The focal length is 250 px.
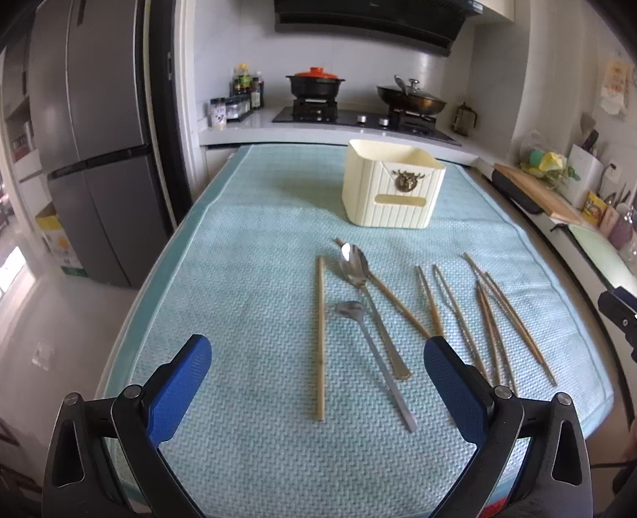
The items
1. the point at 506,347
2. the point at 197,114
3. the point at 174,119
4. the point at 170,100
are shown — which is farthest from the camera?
the point at 197,114

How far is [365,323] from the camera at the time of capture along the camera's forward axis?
0.962 feet

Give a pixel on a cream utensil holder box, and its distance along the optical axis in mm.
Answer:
[391,185], 390 mm

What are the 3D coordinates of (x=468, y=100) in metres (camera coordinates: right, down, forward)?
(0.847, -0.901, 1.048)

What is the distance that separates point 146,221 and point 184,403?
107.4cm

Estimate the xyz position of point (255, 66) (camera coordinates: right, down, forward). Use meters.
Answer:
(-0.323, -1.001, 1.012)

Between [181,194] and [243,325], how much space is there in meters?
0.752

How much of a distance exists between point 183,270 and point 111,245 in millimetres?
1063

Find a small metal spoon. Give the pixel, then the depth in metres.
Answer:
(351, 309), 0.289 metres

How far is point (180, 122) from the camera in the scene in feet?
2.117

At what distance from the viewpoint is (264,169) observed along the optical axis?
0.622m

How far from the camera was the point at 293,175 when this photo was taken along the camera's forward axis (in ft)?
1.954

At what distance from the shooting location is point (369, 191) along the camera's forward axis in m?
0.398

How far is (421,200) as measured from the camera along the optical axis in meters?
0.411

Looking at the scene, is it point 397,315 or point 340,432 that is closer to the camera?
point 340,432

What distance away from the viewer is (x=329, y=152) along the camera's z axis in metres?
0.728

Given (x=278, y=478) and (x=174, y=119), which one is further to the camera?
(x=174, y=119)

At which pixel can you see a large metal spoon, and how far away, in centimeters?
[353,266], 34.2 centimeters

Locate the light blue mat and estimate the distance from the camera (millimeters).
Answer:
[252, 248], 385 millimeters

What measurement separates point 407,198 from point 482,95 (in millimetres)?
1149

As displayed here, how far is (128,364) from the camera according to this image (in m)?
0.213
